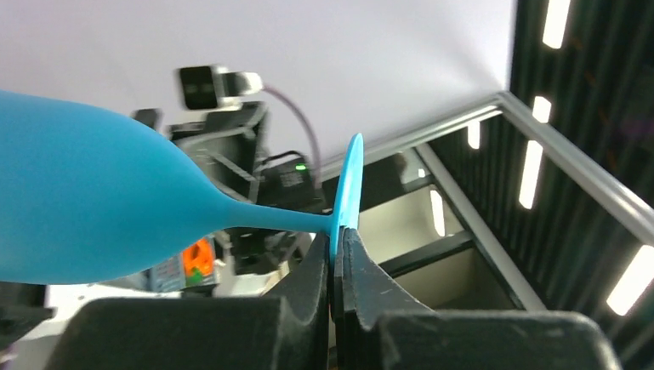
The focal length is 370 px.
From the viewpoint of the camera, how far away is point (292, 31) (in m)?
0.600

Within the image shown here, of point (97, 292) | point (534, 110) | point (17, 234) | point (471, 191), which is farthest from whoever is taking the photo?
point (471, 191)

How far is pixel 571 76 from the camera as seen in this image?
6.978 ft

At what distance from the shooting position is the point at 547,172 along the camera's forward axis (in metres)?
2.725

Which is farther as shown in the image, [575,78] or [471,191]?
[471,191]

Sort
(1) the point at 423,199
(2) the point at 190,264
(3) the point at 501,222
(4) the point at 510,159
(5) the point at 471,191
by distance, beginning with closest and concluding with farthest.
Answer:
(2) the point at 190,264 < (4) the point at 510,159 < (3) the point at 501,222 < (5) the point at 471,191 < (1) the point at 423,199

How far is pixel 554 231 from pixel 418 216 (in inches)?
68.91

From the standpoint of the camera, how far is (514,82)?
2660mm

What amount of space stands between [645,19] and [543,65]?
73.0 centimetres

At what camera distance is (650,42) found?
1.621 meters

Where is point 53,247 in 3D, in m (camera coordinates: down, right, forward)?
(0.020, -0.087, 0.118)

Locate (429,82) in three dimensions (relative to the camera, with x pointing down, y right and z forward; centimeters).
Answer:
(-20.6, 20.5, 72.9)

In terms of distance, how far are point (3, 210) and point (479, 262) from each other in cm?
451.8

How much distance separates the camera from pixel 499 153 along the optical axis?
10.807 feet

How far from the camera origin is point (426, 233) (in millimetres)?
4374

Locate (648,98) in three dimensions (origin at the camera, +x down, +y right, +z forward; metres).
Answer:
(-0.420, 1.555, 1.710)

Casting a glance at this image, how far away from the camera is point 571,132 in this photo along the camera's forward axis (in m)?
2.269

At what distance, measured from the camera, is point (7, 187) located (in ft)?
0.365

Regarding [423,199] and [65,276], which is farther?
[423,199]

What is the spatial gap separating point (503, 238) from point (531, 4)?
2294mm

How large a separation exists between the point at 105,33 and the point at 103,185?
53.8 cm

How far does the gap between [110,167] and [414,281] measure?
4.441m

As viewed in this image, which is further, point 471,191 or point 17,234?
point 471,191
